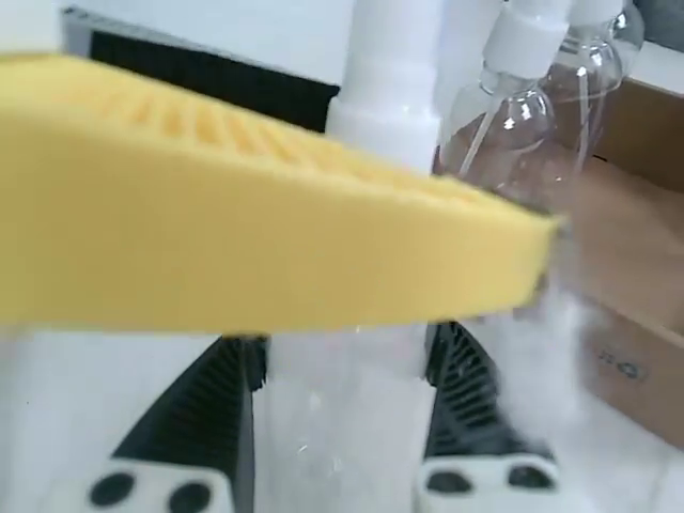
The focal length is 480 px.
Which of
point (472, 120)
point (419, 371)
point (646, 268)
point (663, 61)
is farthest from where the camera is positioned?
point (663, 61)

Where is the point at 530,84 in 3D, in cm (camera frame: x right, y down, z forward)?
(6.0, -5.8, 16.3)

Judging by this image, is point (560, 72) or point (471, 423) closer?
point (471, 423)

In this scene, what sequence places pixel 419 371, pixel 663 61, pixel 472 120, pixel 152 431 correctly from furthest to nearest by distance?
1. pixel 663 61
2. pixel 472 120
3. pixel 419 371
4. pixel 152 431

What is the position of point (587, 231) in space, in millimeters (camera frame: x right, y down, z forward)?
(128, -14, 263)

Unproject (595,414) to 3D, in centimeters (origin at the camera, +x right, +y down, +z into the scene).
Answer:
(10.1, 6.5, 20.0)

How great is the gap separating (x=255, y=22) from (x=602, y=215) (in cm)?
33.9

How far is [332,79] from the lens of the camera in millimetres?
375

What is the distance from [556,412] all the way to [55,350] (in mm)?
224

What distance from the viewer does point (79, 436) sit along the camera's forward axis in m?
0.197

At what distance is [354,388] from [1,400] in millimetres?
176

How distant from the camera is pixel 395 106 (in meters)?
0.069

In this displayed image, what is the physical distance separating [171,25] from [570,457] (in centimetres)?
45.4

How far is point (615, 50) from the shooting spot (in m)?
0.202

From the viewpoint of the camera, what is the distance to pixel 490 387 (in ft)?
0.315

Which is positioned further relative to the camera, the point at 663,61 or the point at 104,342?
the point at 663,61

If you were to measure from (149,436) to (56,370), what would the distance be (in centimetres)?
16.5

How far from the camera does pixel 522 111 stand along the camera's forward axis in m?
0.169

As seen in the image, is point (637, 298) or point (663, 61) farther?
point (663, 61)

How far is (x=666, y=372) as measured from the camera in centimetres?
16.7

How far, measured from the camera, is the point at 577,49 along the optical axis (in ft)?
0.644

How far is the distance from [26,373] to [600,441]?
9.72 inches

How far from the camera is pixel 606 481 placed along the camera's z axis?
184mm
